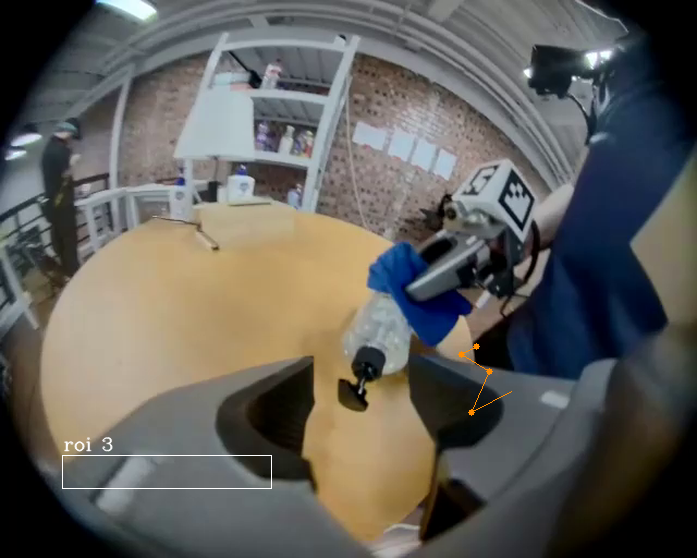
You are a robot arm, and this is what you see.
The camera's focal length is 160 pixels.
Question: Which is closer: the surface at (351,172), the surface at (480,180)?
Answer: surface at (480,180)

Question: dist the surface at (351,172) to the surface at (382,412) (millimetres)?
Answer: 1706

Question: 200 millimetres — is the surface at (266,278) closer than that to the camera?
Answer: no

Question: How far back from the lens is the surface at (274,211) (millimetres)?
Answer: 385

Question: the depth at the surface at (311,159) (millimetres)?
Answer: 843

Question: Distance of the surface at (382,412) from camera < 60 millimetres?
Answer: no

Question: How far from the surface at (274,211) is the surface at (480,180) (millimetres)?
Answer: 432

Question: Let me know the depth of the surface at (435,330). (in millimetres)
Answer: 166

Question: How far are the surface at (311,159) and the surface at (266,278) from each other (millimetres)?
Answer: 917

